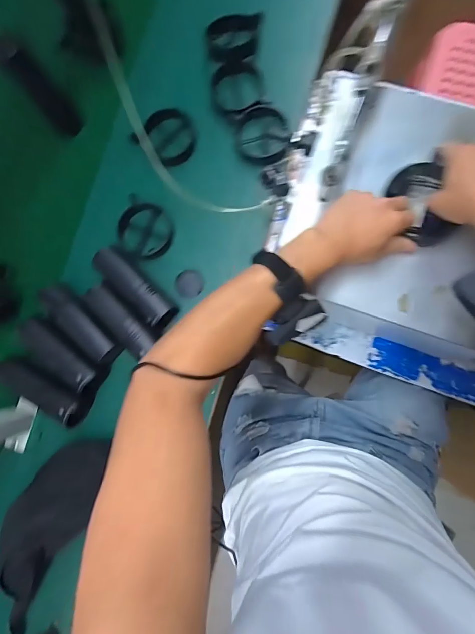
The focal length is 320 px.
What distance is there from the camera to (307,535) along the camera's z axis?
330mm

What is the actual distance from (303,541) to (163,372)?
22.5 cm

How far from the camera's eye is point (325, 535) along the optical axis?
325 millimetres

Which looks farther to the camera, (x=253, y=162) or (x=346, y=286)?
(x=253, y=162)

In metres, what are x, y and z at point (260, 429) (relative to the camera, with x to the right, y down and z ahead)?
(0.038, 0.186, 0.537)

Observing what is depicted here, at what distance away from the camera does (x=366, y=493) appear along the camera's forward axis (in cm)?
38.5

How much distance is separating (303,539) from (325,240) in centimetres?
30.9

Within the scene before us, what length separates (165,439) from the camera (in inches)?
9.62

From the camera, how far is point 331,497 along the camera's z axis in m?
0.383

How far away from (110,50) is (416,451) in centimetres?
74.5

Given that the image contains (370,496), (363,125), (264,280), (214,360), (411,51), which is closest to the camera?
(214,360)

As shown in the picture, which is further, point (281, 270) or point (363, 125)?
point (363, 125)

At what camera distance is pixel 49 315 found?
53.0cm

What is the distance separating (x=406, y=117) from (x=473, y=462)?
0.893 meters

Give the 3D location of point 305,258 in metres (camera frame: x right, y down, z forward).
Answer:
(0.071, -0.061, 0.336)

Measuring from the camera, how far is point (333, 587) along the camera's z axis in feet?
0.829

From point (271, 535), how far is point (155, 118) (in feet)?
2.275

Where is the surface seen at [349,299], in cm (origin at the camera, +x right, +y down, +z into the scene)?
(14.2, -2.3, 40.8)

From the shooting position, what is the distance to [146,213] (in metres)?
0.578

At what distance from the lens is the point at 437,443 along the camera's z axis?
0.512 meters

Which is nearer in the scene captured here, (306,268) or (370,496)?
(306,268)

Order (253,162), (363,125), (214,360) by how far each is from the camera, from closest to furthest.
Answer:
(214,360) < (363,125) < (253,162)

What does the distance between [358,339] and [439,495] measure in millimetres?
872
